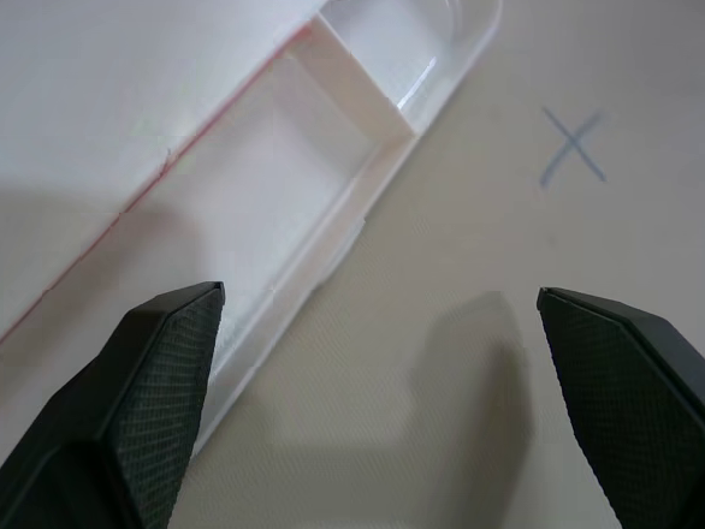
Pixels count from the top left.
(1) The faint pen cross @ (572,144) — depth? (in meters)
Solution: 0.13 meters.
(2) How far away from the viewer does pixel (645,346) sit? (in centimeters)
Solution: 7 centimeters.
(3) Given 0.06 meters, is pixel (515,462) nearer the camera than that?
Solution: No.
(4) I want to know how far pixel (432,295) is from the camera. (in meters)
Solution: 0.11 meters.
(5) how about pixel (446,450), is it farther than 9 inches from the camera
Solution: No.
